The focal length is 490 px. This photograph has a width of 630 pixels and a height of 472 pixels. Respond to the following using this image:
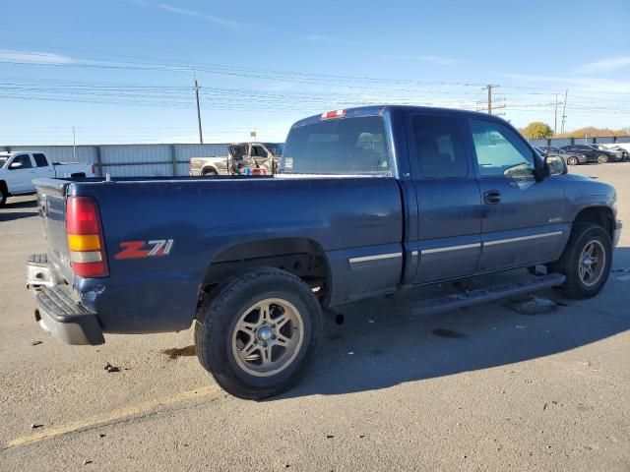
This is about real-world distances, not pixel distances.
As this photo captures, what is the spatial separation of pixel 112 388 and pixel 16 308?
96.5 inches

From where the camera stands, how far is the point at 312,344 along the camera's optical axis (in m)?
3.45

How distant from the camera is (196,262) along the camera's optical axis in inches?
119

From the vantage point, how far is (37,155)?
61.4ft

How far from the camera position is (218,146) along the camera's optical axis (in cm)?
3475

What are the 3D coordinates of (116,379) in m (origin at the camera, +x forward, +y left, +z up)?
(3.57, 1.44, -1.04)

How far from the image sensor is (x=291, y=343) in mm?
3426

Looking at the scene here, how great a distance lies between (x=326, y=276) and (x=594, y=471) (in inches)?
79.1

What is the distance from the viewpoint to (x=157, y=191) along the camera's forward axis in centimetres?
287

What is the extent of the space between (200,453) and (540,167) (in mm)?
4006

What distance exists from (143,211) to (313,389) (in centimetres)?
165

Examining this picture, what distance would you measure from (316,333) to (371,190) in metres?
1.12

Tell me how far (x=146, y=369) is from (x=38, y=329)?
1476mm

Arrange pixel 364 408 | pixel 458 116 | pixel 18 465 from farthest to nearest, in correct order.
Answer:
pixel 458 116, pixel 364 408, pixel 18 465

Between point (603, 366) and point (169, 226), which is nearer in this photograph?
point (169, 226)

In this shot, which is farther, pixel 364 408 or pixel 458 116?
pixel 458 116

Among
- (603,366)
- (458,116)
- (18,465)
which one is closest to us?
(18,465)

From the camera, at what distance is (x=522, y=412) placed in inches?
121

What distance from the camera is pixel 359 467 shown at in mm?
2557

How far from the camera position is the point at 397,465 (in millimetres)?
2574

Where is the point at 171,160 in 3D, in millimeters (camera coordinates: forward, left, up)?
(32844, 9534, 5013)

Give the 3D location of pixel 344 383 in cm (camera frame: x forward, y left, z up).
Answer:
(348, -20, -104)

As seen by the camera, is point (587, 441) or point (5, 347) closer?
point (587, 441)
